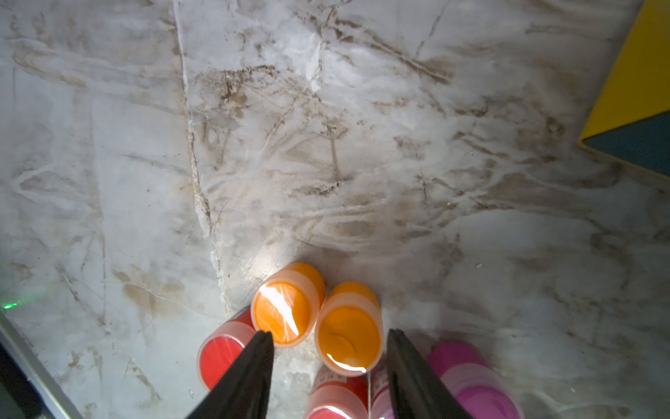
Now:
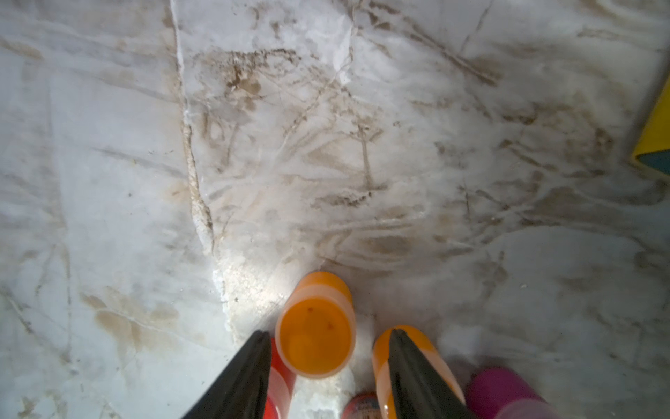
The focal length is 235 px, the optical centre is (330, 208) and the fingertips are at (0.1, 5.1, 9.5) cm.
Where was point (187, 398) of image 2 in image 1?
[191, 358]
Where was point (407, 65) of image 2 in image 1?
[368, 71]
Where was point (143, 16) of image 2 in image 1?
[158, 47]
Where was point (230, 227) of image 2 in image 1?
[224, 215]
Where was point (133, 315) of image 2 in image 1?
[150, 287]
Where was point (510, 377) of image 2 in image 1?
[469, 351]
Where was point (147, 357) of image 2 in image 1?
[161, 322]
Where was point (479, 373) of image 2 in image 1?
[439, 345]
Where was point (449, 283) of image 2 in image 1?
[409, 262]
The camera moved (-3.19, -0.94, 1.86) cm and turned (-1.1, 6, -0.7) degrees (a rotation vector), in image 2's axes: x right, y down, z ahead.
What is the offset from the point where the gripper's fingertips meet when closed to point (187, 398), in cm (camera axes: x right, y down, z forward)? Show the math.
Match in image 1: (191, 358)
Lens distortion: small
Without the rotation = (191, 358) rotated by (1.1, -6, 0.7) degrees = (156, 360)
Parallax in y = 360 - 398 = -38 px
Pixels from centre = 360 - 208 = 152 px
Depth = (focal length · move down - pixels from centre · move ahead) / parallax = (235 · (-0.94) - 152 · 1.86) / (-38) = (-220.9 - 282.72) / (-38) = -503.62 / (-38) = 13.3 cm
Right of the camera ≈ -8.1 cm
Down from the camera ≈ 10.1 cm
From the fingertips = (right, down, depth) - fingertips = (-8.1, 10.1, 13.3) - (0.1, 5.1, 9.5) = (-8.2, 5.0, 3.8) cm
Between the fingers? no
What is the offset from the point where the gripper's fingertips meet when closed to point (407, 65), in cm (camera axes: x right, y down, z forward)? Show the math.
Match in image 1: (368, 71)
Lens distortion: small
Without the rotation = (368, 71) rotated by (1.1, -6, 0.7) degrees = (345, 67)
Parallax in x = 345 - 407 = -62 px
Pixels from centre = 345 - 330 = 15 px
Depth = (focal length · move right - pixels from centre · move ahead) / parallax = (235 · (-3.19) - 15 · 1.86) / (-62) = (-749.65 - 27.9) / (-62) = -777.55 / (-62) = 12.5 cm
Right of the camera ≈ 4.1 cm
Down from the camera ≈ -7.1 cm
From the fingertips = (right, down, depth) - fingertips = (4.1, -7.1, 12.5) - (0.1, 5.1, 9.5) = (4.0, -12.2, 3.0) cm
Between the fingers? no
